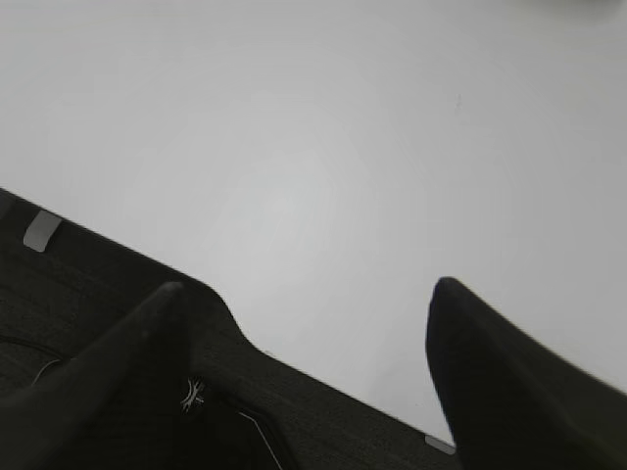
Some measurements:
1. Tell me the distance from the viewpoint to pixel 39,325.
97.6 centimeters
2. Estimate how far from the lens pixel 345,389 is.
29.8 centimeters
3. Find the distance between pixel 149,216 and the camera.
34.7 centimeters
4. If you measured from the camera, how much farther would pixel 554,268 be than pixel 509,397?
24.2 centimeters
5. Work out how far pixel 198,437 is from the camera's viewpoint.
77.4 centimeters
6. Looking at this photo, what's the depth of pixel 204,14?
41.6 centimeters
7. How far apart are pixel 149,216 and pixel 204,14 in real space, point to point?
18.9 centimeters
